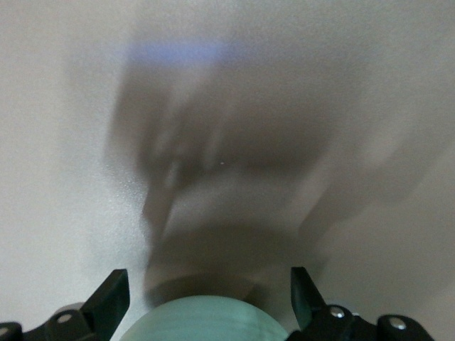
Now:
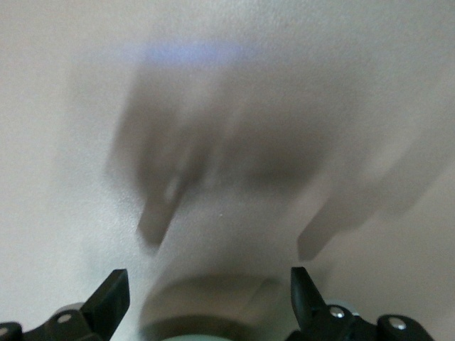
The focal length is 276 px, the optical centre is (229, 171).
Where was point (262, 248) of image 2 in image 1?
[269, 204]
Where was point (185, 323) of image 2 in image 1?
[191, 287]
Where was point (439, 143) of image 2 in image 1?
out of view
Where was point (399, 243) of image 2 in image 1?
[415, 195]
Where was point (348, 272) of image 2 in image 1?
[360, 228]
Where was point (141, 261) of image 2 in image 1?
[143, 222]
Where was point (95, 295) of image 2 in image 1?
on the gripper
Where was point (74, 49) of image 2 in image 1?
out of view
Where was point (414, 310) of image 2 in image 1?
[429, 267]
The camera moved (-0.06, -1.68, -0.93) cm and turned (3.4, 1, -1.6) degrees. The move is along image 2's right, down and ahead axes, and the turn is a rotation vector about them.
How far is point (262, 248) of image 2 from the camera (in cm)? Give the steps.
Same point in image 1: (269, 204)
Lens distortion: small
Without the rotation = (269, 204) rotated by (-3.4, -1, 1.6) degrees = (263, 222)
Parallax in y = 222 − 248 = -26 px
Pixels from centre = 222 − 171 = 51 px
Depth = (focal length × move down − pixels from centre × move ahead) ÷ parallax = (276 × (-1.68) − 51 × (-0.93)) ÷ (-26) = (-463.68 − (-47.43)) ÷ (-26) = -416.25 ÷ (-26) = 16.0 cm
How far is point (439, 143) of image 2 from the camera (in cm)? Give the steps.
Same point in image 1: out of view, so can't triangulate
Depth ≈ 12.6 cm
